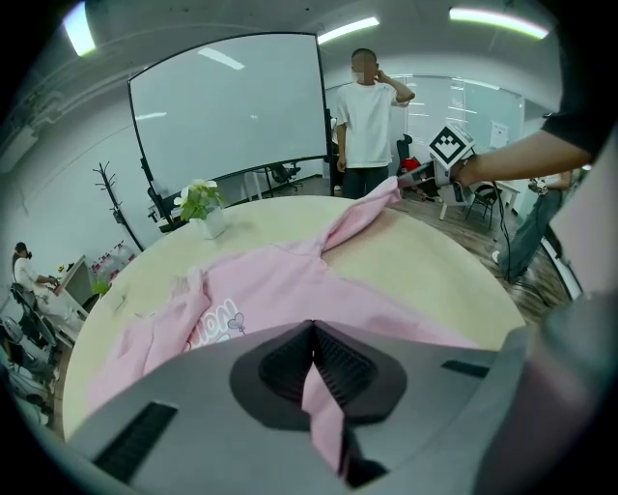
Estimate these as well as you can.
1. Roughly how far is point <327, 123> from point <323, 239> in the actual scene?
~97 centimetres
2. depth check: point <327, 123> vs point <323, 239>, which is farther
point <327, 123>
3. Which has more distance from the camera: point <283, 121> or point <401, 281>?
point <283, 121>
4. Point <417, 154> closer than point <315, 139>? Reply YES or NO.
NO
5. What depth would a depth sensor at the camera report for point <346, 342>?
~7 centimetres
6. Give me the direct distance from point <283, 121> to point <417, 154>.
~285 centimetres
